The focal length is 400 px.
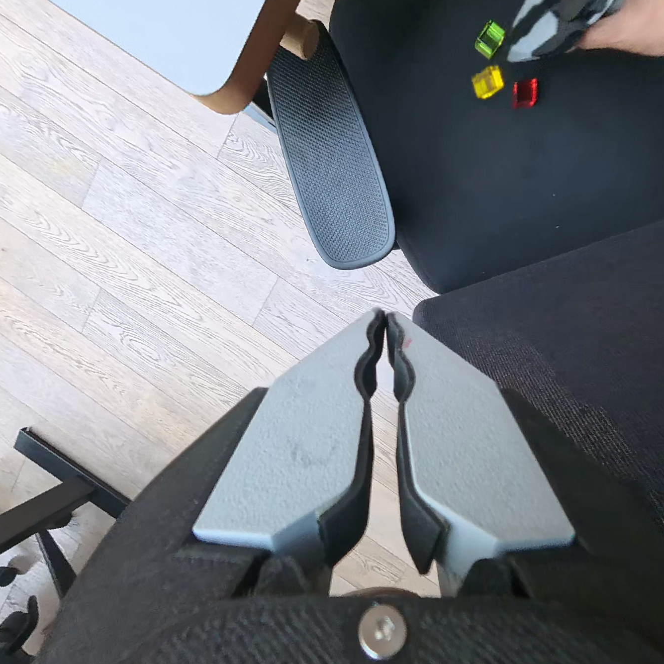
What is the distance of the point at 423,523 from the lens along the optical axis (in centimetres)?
6.8

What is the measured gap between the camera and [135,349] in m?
1.29

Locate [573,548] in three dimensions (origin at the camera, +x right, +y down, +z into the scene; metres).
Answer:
(0.038, 0.034, 0.056)

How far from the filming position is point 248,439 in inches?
3.31

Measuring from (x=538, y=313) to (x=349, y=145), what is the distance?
0.26 m

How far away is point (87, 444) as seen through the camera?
139.5cm

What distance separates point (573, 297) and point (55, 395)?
5.102 ft

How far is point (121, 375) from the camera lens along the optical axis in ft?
4.34

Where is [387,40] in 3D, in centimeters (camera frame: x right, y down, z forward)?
(7.7, -37.5, 53.1)

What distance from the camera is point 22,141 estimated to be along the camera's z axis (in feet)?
4.30

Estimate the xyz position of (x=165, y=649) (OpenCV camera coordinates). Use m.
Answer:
(-0.019, 0.038, 0.050)

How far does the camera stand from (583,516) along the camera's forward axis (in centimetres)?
6.0

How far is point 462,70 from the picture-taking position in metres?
0.51

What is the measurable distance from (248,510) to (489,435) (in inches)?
1.89

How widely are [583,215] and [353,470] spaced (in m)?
0.58

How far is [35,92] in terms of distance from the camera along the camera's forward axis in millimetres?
1274
